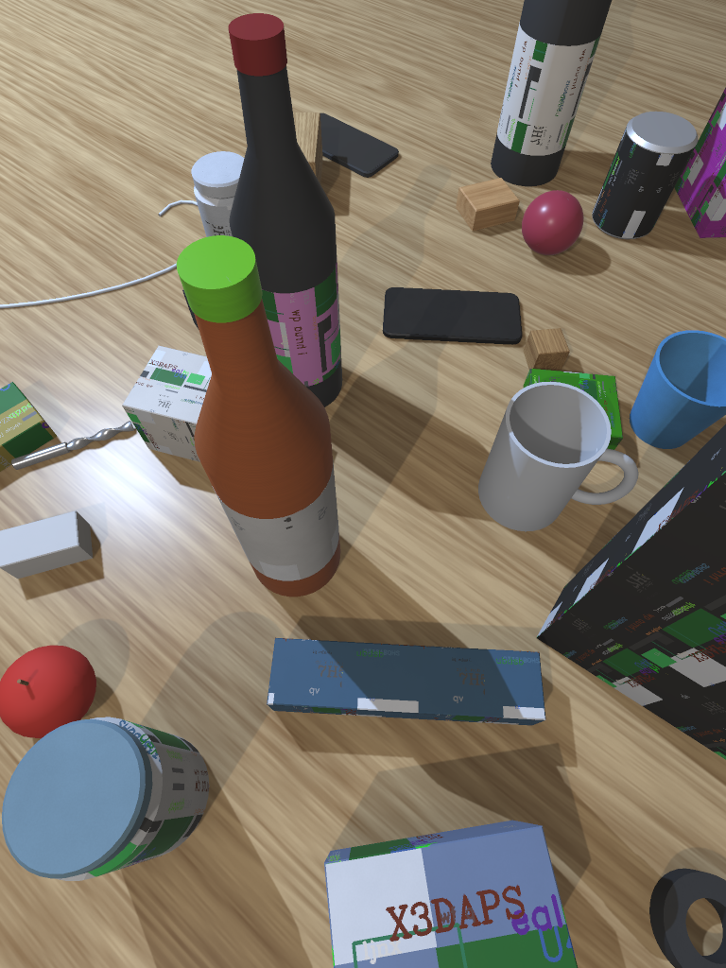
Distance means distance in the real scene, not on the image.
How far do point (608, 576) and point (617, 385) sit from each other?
317 mm

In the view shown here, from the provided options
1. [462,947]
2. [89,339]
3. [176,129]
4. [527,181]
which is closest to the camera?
[462,947]

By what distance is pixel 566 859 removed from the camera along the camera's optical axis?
375 millimetres

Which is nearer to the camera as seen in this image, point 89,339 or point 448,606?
point 448,606

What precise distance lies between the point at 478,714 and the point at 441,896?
0.358ft

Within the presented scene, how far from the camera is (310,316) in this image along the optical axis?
443 mm

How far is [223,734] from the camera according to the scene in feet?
1.35

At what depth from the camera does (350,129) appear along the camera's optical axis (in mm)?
767

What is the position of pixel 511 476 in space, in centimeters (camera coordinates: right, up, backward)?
(11.4, 0.5, -43.1)

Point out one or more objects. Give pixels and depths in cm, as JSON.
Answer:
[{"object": "bottle", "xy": [260, 426], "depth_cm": 27.4}]

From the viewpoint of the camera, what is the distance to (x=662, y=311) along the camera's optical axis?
61.6 centimetres

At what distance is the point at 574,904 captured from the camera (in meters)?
0.36

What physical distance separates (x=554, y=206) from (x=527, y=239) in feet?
0.14

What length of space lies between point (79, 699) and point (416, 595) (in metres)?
0.26

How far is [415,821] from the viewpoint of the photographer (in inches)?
15.15

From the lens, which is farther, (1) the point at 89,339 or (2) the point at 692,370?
(1) the point at 89,339

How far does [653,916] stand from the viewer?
0.36m

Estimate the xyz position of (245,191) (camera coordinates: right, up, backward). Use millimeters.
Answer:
(-78, 193, -371)
